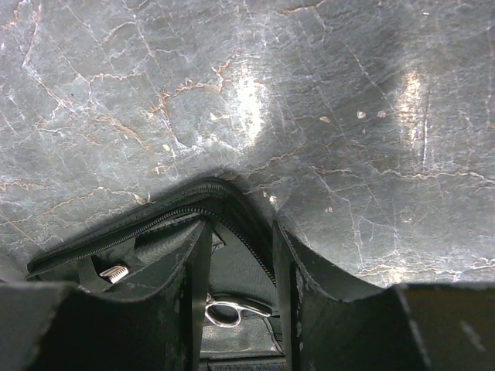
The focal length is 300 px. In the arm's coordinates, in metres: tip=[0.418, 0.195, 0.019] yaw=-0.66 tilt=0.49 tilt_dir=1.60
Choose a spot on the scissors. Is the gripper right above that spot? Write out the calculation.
Scissors: pixel (241, 304)
Where the gripper would land: (242, 228)
Error right in the picture ≈ 0.000 m
Error up in the picture ≈ -0.052 m
Picture right, in the arm's axes = (cos(yaw), sin(yaw)) = (cos(-0.66), sin(-0.66)) = (0.790, -0.613)
Picture up, in the arm's axes = (-sin(yaw), cos(yaw)) = (0.613, 0.790)
Move = error right × picture right + error up × picture up = 0.000 × (0.790, -0.613) + (-0.052) × (0.613, 0.790) = (-0.032, -0.041) m
Goal = tip + move = (0.418, 0.195) + (-0.032, -0.041) = (0.386, 0.154) m
Distance to move = √((-0.032)² + (-0.041)²) = 0.052 m
Lined up (within 0.02 m)? 0.052 ≥ 0.02, so no
